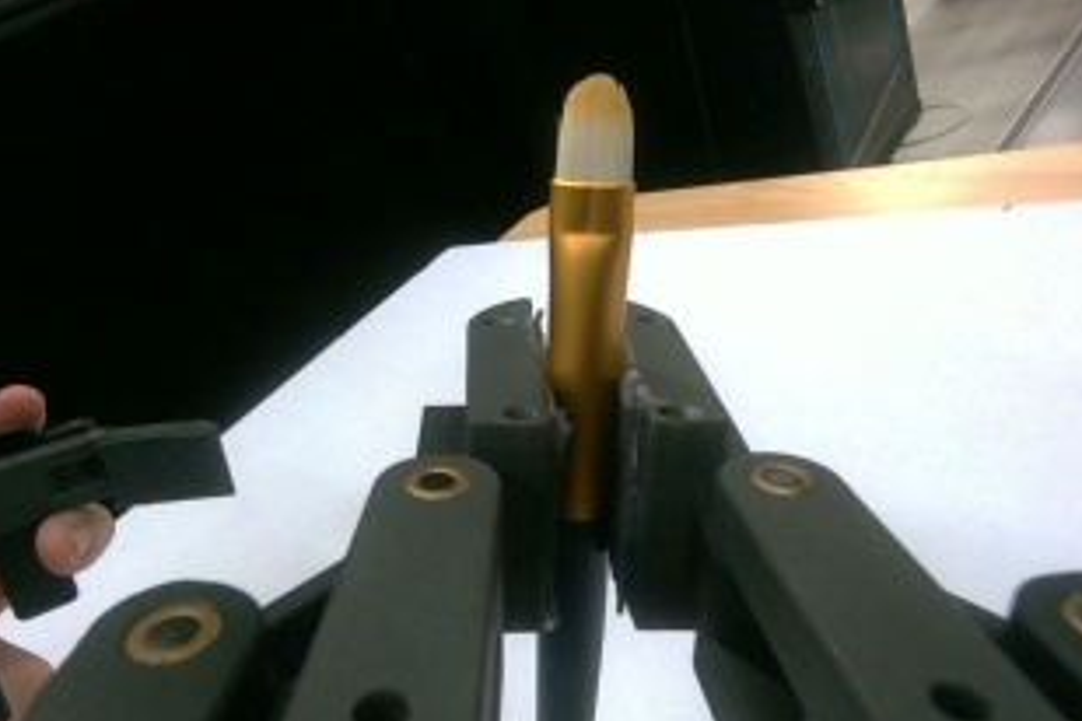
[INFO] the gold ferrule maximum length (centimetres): 4
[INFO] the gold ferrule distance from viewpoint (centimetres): 9
